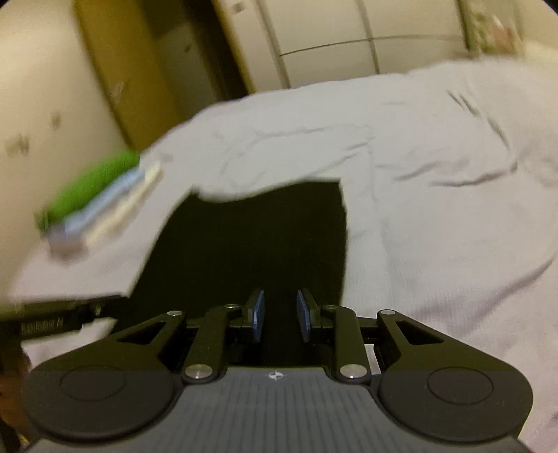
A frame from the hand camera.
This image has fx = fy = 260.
What's the depth of the spot at (223, 90) in this frame in feet? -> About 6.9 feet.
Say the depth of the spot at (479, 219). I need it in feet. -> About 0.8 feet.
Which one is deeper in the image, the spot at (264, 77) or the spot at (424, 197)? -> The spot at (264, 77).
Of the spot at (218, 32) and the spot at (314, 50), which one is farther from the camera? -> The spot at (218, 32).
